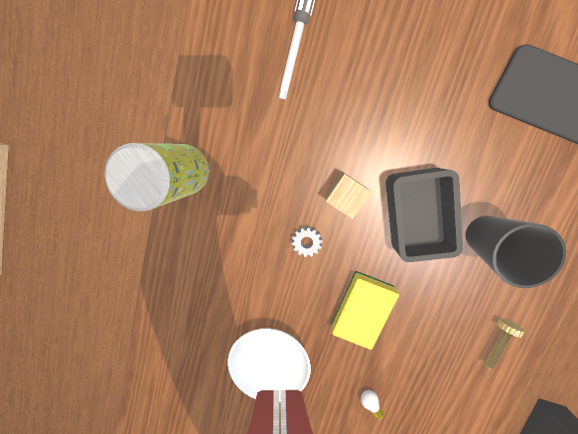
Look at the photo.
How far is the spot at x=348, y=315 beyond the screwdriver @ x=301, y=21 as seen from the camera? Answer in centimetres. about 5.7cm
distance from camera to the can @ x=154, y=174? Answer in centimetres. about 29.9cm
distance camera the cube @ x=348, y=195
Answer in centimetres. about 37.1cm
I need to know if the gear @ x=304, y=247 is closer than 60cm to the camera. yes
